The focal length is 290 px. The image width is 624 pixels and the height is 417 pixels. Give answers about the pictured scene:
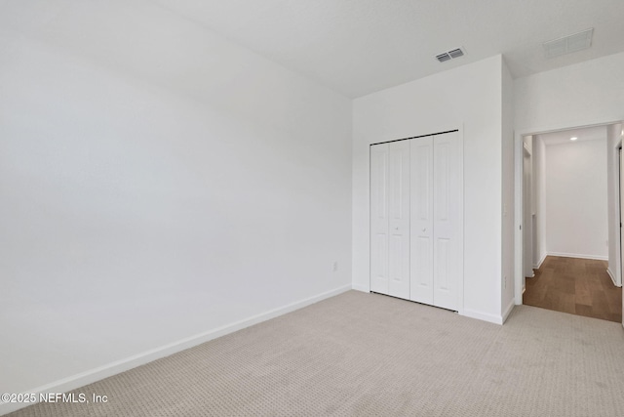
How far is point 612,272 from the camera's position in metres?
4.71

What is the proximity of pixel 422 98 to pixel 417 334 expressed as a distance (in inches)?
105

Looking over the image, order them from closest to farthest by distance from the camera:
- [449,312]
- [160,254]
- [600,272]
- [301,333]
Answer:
[160,254] < [301,333] < [449,312] < [600,272]

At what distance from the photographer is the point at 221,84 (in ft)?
9.00

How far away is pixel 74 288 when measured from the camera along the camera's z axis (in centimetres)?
195

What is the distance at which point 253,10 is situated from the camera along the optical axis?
93.1 inches

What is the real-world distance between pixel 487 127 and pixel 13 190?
394 cm

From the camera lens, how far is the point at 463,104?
326cm

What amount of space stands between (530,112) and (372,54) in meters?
2.06

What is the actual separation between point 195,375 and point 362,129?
3.48m

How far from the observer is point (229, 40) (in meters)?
2.79

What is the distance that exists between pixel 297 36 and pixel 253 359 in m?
2.84

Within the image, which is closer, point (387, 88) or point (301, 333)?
point (301, 333)

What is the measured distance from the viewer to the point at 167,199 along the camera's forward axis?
93.7 inches

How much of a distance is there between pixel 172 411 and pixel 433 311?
9.03 ft

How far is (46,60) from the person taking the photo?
1.85 metres

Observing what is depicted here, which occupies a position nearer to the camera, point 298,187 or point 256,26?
point 256,26

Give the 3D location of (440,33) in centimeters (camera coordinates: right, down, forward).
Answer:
(115, -157, 263)

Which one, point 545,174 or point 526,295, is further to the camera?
point 545,174

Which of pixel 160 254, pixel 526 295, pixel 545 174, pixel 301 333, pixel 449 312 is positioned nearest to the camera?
pixel 160 254

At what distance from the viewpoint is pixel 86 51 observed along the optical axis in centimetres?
199

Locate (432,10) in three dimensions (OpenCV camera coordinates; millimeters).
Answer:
(956, -1572, 2324)

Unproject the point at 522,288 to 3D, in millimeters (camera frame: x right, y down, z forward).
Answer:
(2584, 983, 3600)
